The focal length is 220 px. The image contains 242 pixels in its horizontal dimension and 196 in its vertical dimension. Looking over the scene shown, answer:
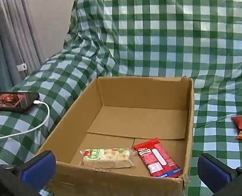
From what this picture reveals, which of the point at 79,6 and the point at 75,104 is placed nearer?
the point at 75,104

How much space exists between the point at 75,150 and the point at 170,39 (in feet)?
1.642

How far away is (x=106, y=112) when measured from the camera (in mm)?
670

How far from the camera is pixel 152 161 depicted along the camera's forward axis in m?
0.461

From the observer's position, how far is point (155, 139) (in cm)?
53.6

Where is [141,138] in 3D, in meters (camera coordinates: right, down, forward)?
(0.052, 0.101, 0.553)

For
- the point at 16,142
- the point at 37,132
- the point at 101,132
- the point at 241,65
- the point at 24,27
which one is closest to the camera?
the point at 16,142

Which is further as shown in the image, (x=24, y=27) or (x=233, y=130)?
(x=24, y=27)

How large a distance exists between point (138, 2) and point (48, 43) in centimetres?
63.7

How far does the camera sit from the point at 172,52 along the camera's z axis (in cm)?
77.5

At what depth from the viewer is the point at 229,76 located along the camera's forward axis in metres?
0.678

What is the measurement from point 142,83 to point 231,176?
543 millimetres

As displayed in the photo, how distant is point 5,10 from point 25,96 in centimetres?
54.8

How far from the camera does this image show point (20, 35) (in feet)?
3.386

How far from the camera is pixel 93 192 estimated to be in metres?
0.379

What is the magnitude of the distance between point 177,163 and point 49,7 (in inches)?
39.24

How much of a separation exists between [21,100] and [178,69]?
531mm

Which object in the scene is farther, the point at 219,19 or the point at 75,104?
the point at 219,19

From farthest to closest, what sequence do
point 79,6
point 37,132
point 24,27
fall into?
point 24,27, point 79,6, point 37,132

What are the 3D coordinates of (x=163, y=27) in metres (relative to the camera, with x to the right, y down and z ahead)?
(0.150, -0.252, 0.765)

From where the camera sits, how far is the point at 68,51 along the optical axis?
80.3 cm

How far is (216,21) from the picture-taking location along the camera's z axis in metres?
0.692

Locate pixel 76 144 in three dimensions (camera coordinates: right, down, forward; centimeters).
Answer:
(-11.1, 11.4, 54.3)
